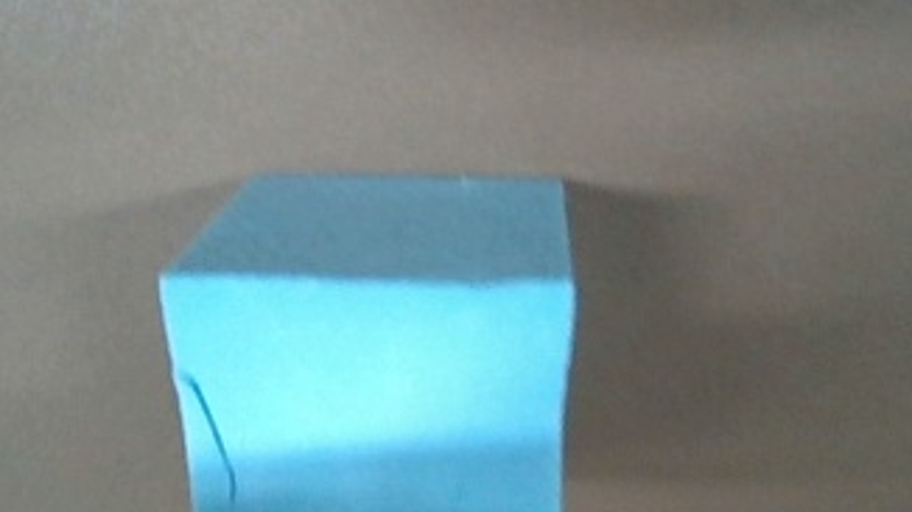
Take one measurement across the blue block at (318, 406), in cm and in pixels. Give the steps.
Physical size ≈ 5.1 cm
Endpoints: (181, 405), (564, 409)
Size in pixels = sqrt((564 - 181)^2 + (409 - 405)^2) = 383 px
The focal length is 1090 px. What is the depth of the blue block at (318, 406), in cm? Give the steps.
Distance = focal length * physical size / size in pixels = 1090 * 5.1 / 383 = 14.5 cm
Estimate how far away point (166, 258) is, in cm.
21.0
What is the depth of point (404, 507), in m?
0.15
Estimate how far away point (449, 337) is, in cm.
14.1
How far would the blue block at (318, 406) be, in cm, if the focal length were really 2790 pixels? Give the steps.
Distance = focal length * physical size / size in pixels = 2790 * 5.1 / 383 = 37.2 cm
